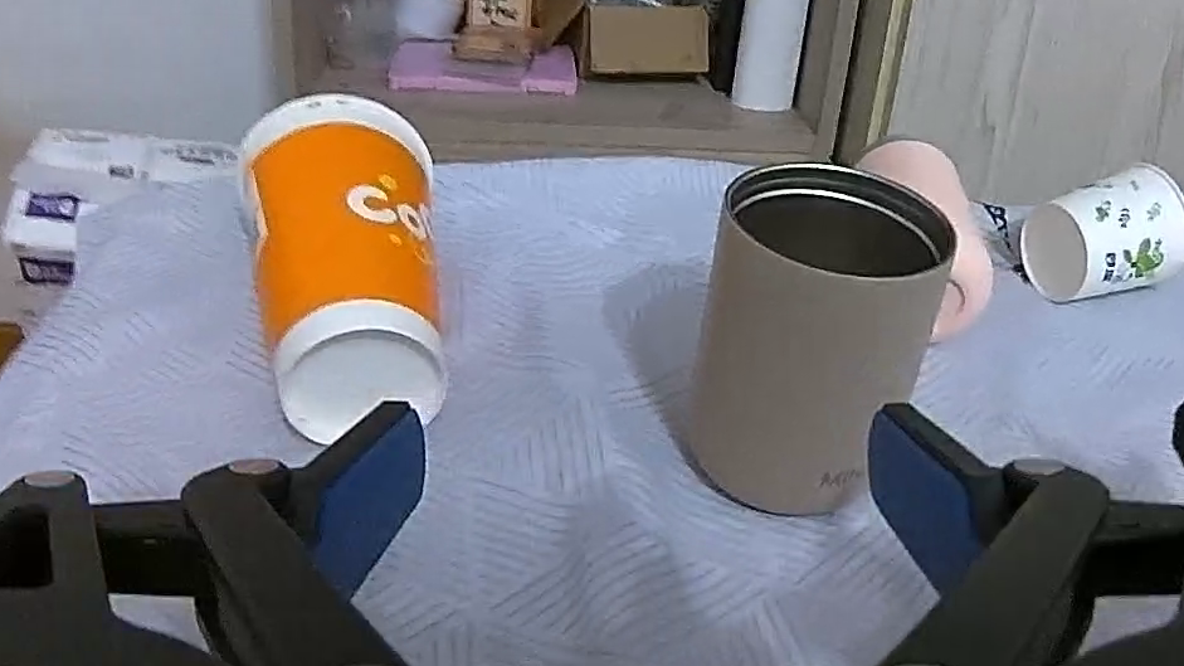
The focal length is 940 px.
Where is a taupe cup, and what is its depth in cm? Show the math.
Location: (860, 248)
Edge pixels: (768, 511), (853, 171)
Apparent size = √((853 − 768)² + (511 − 171)²) = 350 px
Real size ≈ 11.6 cm
Distance = focal length × real size ÷ apparent size = 940 × 11.6 ÷ 350 = 31.2 cm
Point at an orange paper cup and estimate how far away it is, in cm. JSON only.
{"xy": [335, 175], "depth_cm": 33.8}
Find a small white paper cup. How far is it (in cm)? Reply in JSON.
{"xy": [1125, 232], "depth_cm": 42.4}
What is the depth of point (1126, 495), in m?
0.313
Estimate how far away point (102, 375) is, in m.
0.315
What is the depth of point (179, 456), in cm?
28.8
